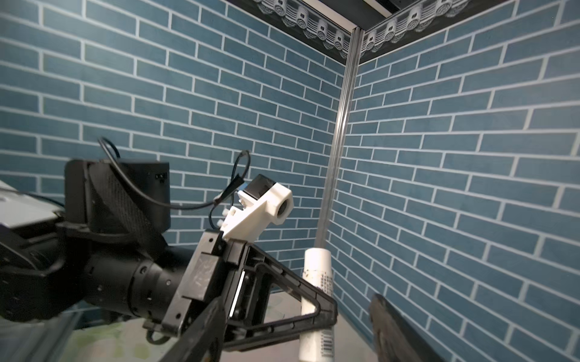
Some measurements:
Before approaching the white glue stick at x=317, y=342, how far must I move horizontally and vertically to be lined up in mm? Right: 16 mm, then down: 63 mm
If the hand keeps moving straight where it points, how far until the fingertips are level with the white glue stick at x=317, y=342 in mm? 19 mm
